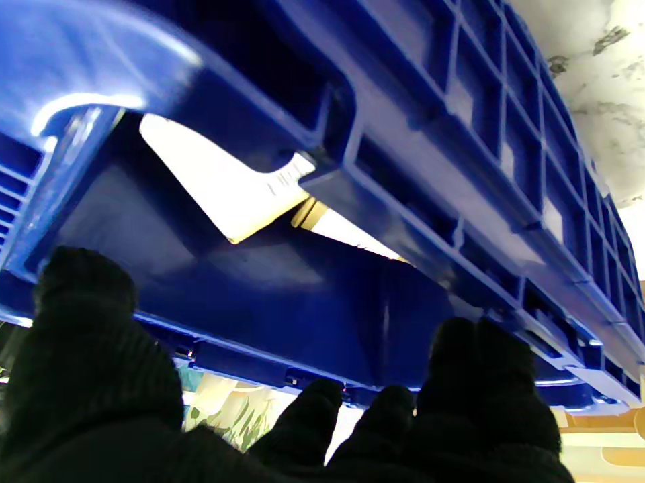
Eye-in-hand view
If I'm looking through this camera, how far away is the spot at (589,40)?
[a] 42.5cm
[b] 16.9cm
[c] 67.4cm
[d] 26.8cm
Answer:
[b]
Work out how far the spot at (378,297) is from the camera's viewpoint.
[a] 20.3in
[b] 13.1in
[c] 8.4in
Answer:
[b]
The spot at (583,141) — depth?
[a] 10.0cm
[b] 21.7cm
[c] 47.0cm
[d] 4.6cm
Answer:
[b]
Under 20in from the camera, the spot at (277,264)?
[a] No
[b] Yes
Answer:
[b]
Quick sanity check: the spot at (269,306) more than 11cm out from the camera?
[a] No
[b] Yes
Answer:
[b]
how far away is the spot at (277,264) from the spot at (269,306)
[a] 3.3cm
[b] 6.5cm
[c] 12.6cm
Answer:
[a]
